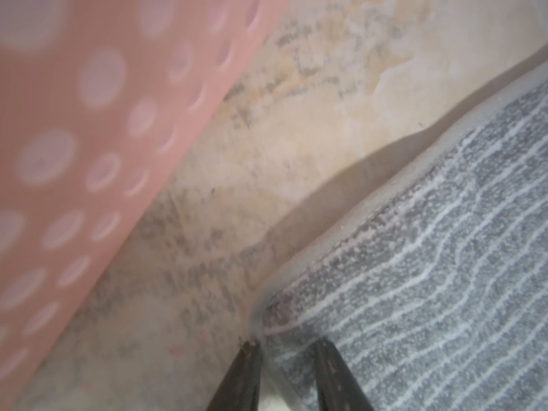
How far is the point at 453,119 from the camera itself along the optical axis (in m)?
0.099

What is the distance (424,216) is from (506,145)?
0.164 ft

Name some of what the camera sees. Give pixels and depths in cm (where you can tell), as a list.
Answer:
- cloth (478, 266): 9.7 cm
- basket (51, 142)

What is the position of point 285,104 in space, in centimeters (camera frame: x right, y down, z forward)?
(0.5, -3.6, 8.9)

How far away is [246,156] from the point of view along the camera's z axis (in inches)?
3.44

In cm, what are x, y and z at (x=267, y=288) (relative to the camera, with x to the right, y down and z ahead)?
(-0.2, 2.9, 8.7)

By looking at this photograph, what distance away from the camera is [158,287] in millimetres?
82

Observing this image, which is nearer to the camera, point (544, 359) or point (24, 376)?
point (24, 376)

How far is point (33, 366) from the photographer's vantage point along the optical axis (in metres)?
0.074

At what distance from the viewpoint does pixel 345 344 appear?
0.295ft

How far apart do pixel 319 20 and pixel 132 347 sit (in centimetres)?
13.3

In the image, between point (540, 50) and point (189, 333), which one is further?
point (540, 50)

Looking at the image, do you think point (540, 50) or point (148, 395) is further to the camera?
point (540, 50)

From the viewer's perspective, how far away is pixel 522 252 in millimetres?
99

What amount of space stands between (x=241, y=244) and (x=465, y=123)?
10.6 cm

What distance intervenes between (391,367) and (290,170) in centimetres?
8.6

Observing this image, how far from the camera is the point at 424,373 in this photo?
0.095m

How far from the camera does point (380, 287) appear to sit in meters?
0.091
